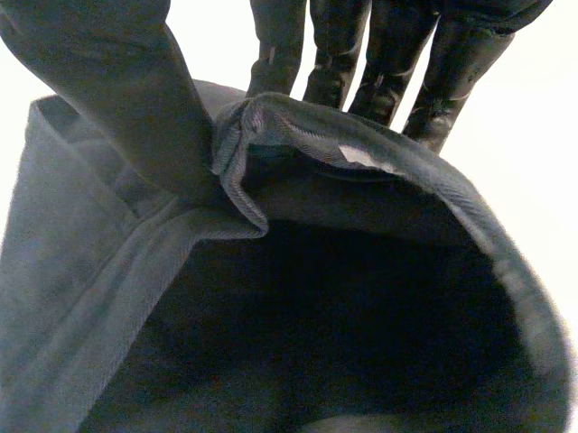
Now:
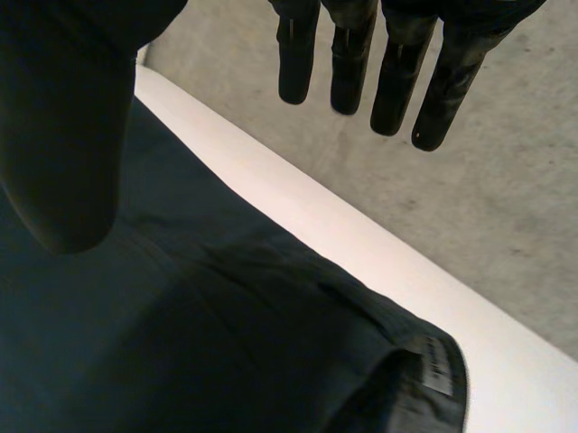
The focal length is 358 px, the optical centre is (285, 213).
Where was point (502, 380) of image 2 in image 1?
out of view
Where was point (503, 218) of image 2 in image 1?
out of view
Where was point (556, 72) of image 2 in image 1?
out of view
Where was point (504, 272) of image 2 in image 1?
out of view
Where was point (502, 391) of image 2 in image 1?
out of view
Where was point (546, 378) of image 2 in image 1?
out of view
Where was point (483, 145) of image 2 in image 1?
out of view
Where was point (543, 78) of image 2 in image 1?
out of view
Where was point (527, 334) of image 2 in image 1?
out of view
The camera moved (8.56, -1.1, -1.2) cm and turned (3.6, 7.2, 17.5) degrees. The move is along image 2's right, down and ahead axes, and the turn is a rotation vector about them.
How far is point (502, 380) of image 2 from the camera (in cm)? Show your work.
Same point in image 1: out of view, so can't triangulate
Depth by eye ≈ 46.7 cm
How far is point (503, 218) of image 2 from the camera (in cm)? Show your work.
Same point in image 1: out of view, so can't triangulate
Depth by eye ≈ 63.9 cm
